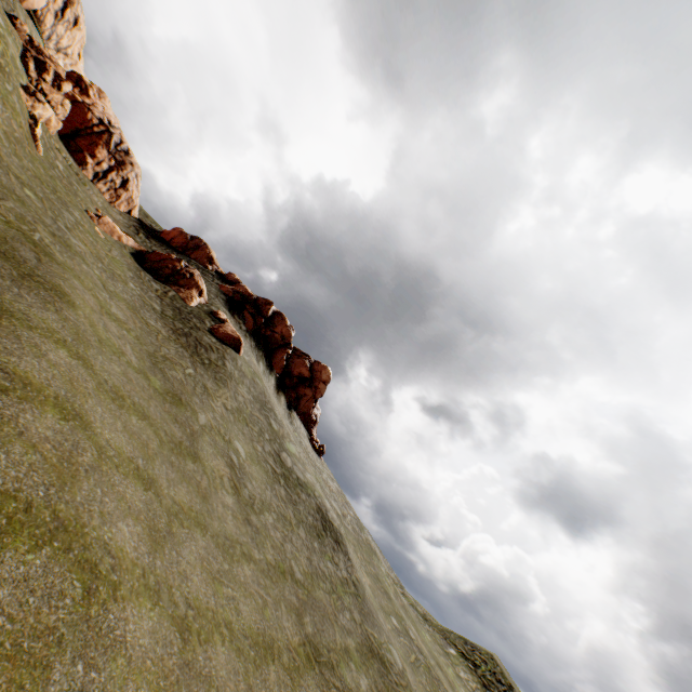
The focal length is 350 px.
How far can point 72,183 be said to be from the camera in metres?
26.0

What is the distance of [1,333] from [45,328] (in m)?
1.76

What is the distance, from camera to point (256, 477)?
19297 millimetres

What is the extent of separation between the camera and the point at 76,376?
9.54 m

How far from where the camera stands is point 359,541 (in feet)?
110

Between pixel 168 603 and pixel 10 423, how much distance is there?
5.06 m

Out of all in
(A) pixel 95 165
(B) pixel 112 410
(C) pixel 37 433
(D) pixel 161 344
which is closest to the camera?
(C) pixel 37 433

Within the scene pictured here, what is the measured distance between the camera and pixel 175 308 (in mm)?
25172

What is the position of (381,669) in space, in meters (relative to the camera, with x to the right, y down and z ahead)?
(1.73, 15.93, 17.02)

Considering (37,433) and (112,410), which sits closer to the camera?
(37,433)

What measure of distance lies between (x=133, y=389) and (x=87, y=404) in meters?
3.80

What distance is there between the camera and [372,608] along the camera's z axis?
2128 cm

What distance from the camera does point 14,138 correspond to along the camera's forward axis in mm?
19109

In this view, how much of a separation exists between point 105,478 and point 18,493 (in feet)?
7.40

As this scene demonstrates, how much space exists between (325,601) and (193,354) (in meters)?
15.8

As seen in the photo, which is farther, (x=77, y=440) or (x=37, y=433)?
(x=77, y=440)

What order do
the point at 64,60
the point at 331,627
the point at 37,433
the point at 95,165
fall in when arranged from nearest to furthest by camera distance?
1. the point at 37,433
2. the point at 331,627
3. the point at 95,165
4. the point at 64,60

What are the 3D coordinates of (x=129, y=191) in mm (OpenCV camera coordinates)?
(-22498, -15990, 35906)

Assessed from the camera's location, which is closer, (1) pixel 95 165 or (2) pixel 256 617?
(2) pixel 256 617

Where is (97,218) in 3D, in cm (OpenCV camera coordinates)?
(-1794, -919, 2502)

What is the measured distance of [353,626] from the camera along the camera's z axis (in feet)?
57.5

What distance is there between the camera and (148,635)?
261 inches

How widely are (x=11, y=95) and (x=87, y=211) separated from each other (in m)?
6.77
